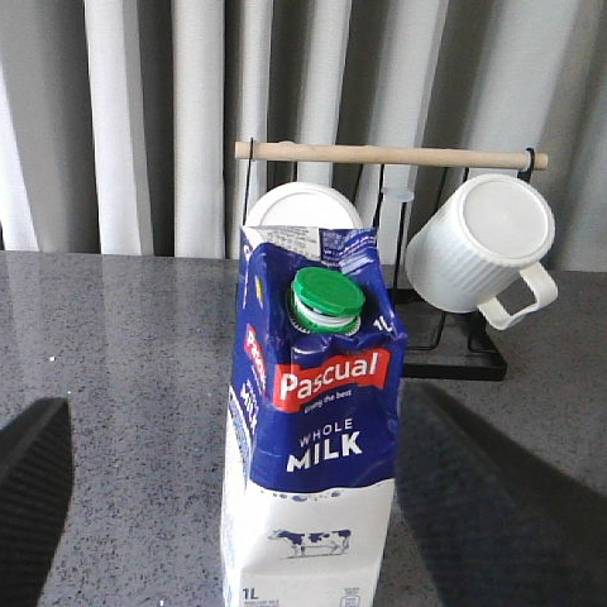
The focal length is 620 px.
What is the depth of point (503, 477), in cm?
8.0
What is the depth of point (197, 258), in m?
0.693
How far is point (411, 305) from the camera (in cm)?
61.2
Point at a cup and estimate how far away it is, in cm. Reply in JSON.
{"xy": [490, 234], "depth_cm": 43.8}
